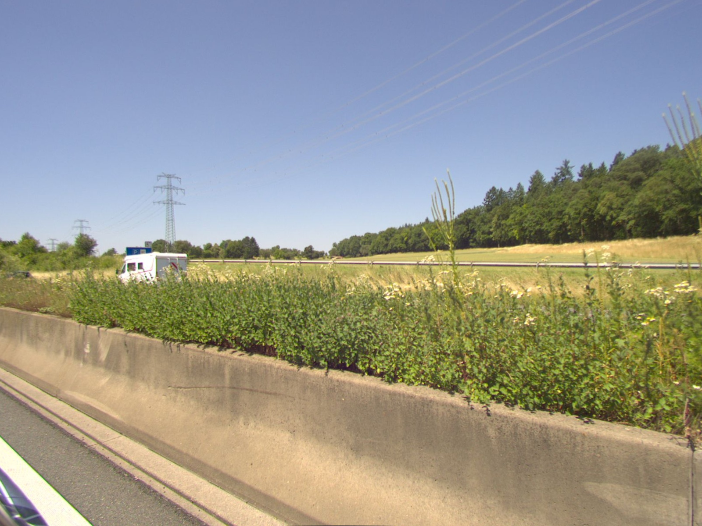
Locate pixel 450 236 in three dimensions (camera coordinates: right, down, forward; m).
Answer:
(0.70, -0.18, 3.07)

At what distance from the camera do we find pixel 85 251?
6753cm

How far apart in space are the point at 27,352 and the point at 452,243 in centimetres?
646

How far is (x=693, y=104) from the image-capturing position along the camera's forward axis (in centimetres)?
239

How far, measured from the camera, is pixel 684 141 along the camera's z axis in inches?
99.6

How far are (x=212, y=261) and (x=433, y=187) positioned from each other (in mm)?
47279

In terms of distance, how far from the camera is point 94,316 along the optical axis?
195 inches

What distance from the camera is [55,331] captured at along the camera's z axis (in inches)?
222

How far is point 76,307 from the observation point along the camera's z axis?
18.0 ft

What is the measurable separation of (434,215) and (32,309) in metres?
6.69

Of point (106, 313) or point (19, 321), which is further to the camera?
point (19, 321)

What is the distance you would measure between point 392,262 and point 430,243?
2823 cm

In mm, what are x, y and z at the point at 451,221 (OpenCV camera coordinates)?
(703, -284, 3081)

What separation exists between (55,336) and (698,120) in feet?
21.8

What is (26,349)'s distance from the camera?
6.30 m

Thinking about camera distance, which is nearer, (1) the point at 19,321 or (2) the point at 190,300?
(2) the point at 190,300

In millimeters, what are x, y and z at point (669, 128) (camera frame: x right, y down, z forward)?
(1813, -747, 2517)

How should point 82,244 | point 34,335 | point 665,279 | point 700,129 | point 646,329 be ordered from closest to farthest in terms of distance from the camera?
point 700,129, point 646,329, point 34,335, point 665,279, point 82,244

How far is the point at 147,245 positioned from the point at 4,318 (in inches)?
1797

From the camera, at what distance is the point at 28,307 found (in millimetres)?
6789

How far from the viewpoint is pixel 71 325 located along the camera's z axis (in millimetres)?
5292

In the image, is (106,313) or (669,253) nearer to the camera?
(106,313)

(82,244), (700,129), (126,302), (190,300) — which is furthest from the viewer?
(82,244)
